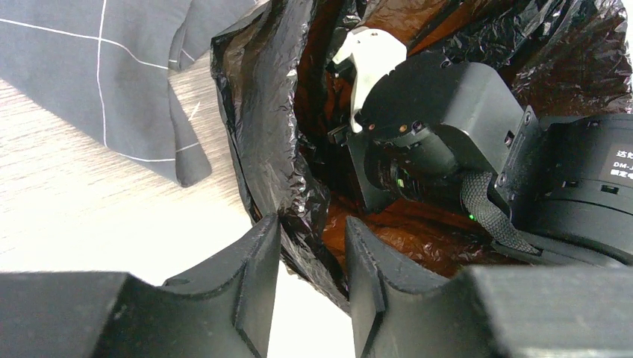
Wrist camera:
1. The spot at (515, 192) from the spot at (221, 218), distance?
[A] 28 cm [B] 41 cm
[A] 28 cm
2. Depth estimate for the spot at (105, 236), please.
[A] 31 cm [B] 53 cm
[A] 31 cm
3. Work out how far the spot at (463, 112) is from the camera's viewpoint.
[A] 15 cm [B] 7 cm
[A] 15 cm
4. How far are the spot at (150, 177) and the spot at (286, 66) from each other?
[A] 25 cm [B] 13 cm
[A] 25 cm
5. Guess how far the spot at (59, 133) is from the lens.
[A] 29 cm [B] 14 cm
[A] 29 cm
6. Depth check: which is nearer the camera, the spot at (150, 177) or the spot at (515, 192)?
[A] the spot at (515, 192) [B] the spot at (150, 177)
[A] the spot at (515, 192)
7. Work out how far the spot at (286, 66) is from the camera's viewpoint.
[A] 13 cm [B] 8 cm [C] 19 cm
[A] 13 cm
